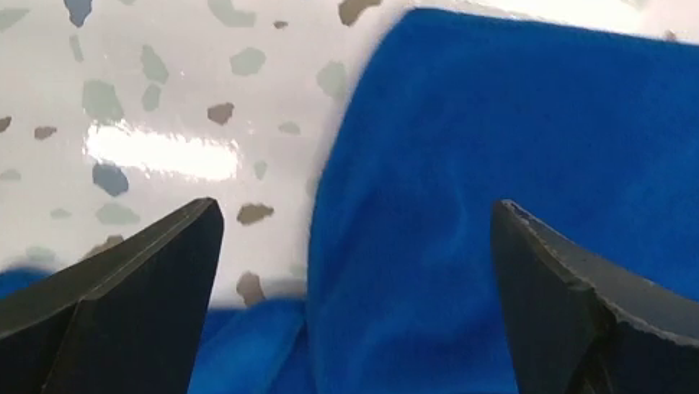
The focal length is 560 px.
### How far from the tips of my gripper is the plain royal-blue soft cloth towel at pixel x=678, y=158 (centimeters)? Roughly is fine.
17

